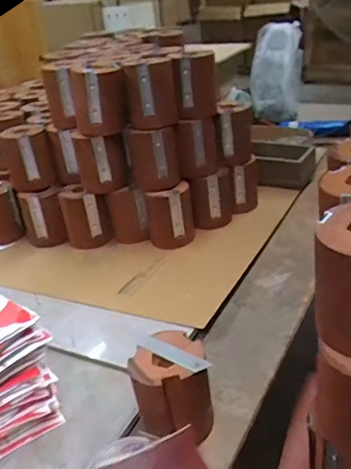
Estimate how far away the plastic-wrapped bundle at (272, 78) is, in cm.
140.6
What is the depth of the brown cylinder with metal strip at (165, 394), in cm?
52.2
